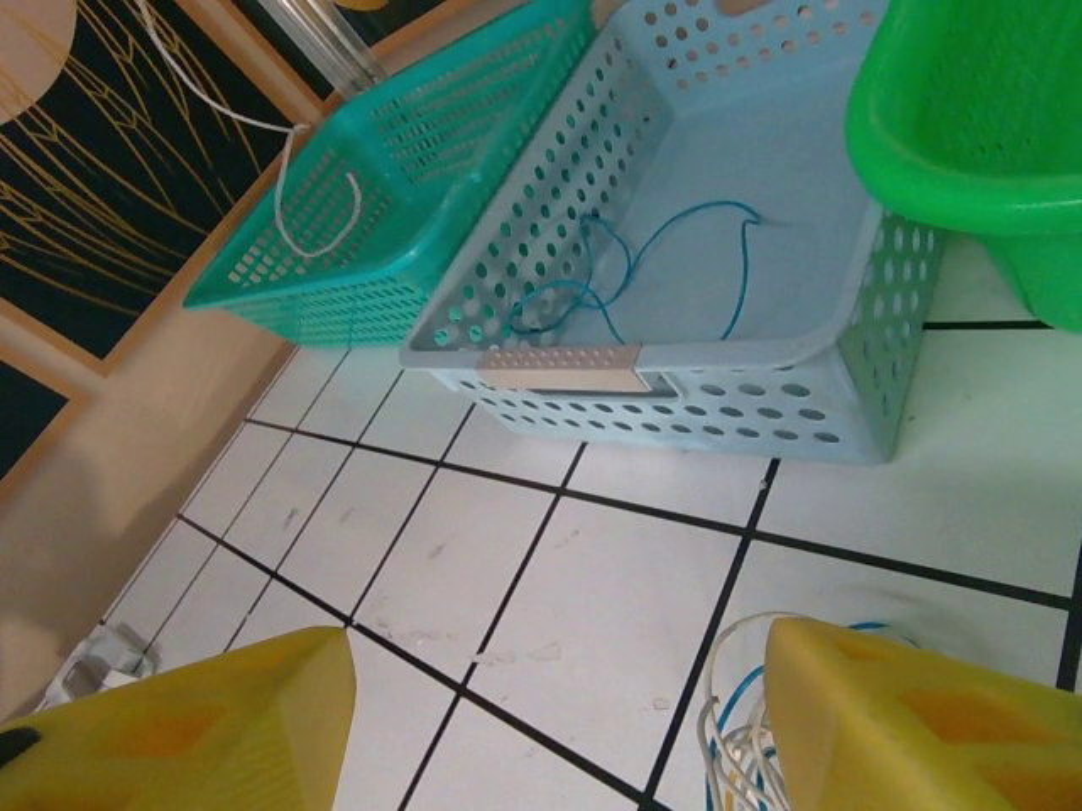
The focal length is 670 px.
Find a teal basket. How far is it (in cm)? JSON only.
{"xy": [430, 142], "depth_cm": 61.0}
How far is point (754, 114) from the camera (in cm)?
40.8
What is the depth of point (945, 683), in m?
0.070
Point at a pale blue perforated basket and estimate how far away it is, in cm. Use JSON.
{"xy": [694, 105], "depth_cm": 44.7}
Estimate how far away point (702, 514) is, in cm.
27.0
